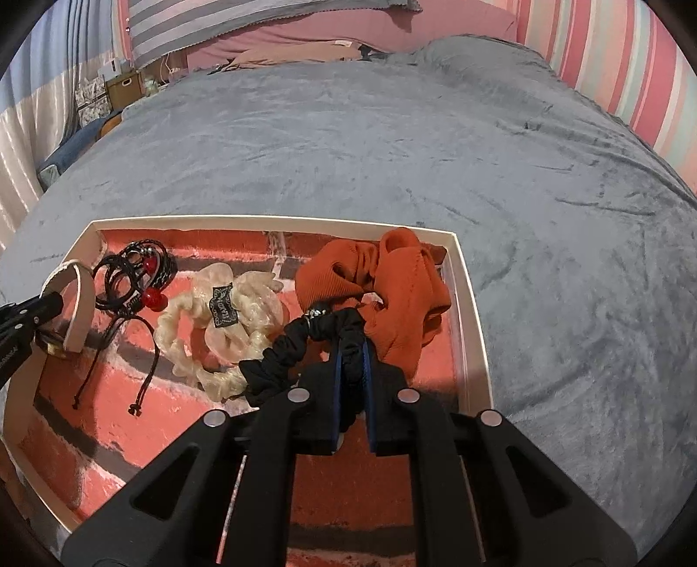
point x=138, y=313-point x=472, y=377 closer to camera	Point x=472, y=377.
farther from viewpoint point x=458, y=367 vs point x=165, y=220	Point x=165, y=220.
point x=390, y=493 camera depth	3.9 inches.
sensor-to-point x=380, y=409 distance	3.0 inches.
